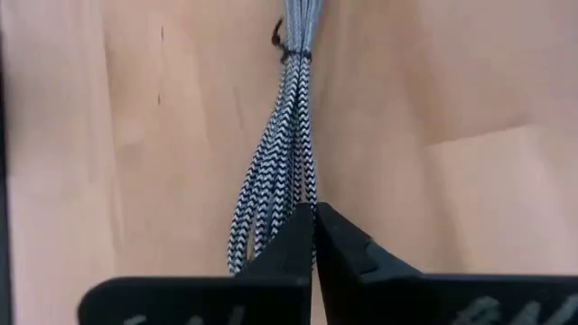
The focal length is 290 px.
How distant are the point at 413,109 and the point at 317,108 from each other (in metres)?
0.039

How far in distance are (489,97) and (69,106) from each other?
0.184 meters

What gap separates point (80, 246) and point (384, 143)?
136mm

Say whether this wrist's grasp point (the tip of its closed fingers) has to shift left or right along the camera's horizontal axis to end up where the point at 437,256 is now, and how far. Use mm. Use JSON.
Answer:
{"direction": "right", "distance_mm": 48}

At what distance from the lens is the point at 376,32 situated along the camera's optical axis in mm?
127

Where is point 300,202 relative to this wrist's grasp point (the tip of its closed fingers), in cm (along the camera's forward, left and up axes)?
(0.4, 0.5, 0.4)

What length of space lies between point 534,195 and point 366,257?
9.1 cm

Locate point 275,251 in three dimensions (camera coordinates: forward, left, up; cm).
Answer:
(6.8, 0.2, -2.0)

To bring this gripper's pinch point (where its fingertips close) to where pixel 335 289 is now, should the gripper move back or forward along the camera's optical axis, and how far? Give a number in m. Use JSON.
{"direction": "back", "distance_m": 0.033}

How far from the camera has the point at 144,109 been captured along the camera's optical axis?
131 mm

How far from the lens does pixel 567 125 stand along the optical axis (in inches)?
4.53

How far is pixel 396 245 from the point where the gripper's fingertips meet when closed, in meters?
0.035

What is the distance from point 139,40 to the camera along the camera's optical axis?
0.447 feet

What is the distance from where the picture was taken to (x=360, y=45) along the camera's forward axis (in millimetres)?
127

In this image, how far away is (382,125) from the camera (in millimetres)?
121

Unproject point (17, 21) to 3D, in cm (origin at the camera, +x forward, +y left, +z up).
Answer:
(14.4, 13.3, 7.1)

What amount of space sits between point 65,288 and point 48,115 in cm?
7.8

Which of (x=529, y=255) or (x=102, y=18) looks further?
(x=102, y=18)

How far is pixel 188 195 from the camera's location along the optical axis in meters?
0.124

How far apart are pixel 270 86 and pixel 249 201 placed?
0.167 ft

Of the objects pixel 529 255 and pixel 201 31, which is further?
pixel 201 31

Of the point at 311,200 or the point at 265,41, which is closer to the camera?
the point at 311,200

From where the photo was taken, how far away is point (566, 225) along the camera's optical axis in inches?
4.34

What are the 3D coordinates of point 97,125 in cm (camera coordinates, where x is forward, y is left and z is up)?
(13.2, 8.5, 1.7)

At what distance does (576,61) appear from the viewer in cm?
11.8
